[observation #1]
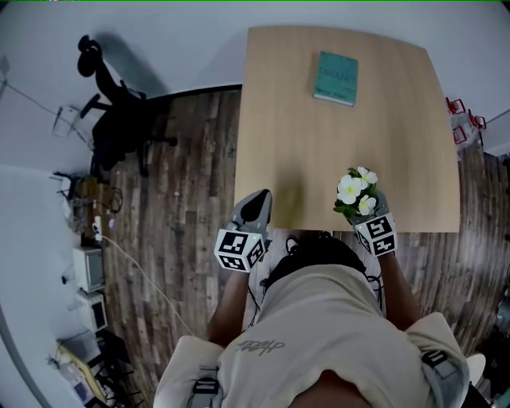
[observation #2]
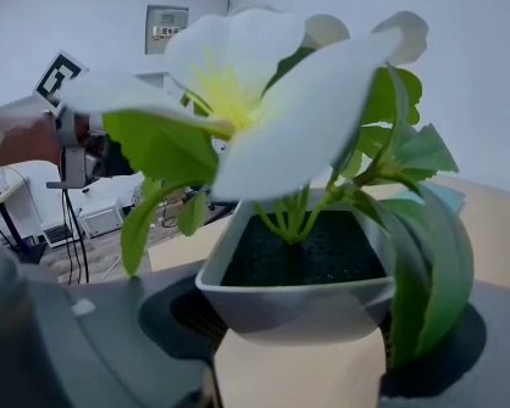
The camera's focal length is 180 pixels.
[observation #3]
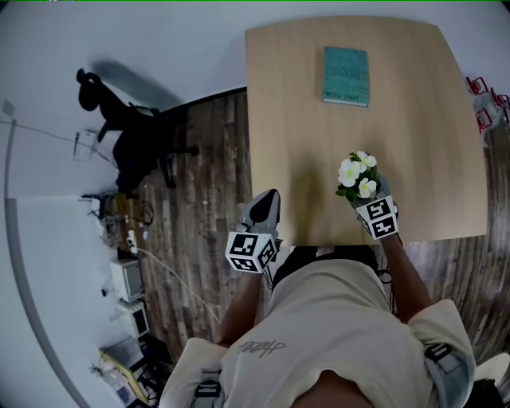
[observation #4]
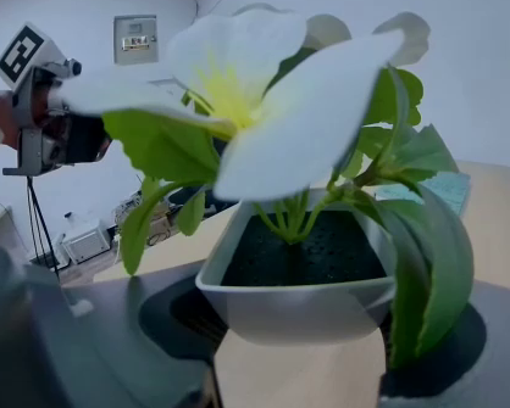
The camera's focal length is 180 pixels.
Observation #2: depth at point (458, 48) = 27cm
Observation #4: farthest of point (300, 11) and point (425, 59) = point (300, 11)
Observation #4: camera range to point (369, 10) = 41cm
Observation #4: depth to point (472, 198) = 23cm
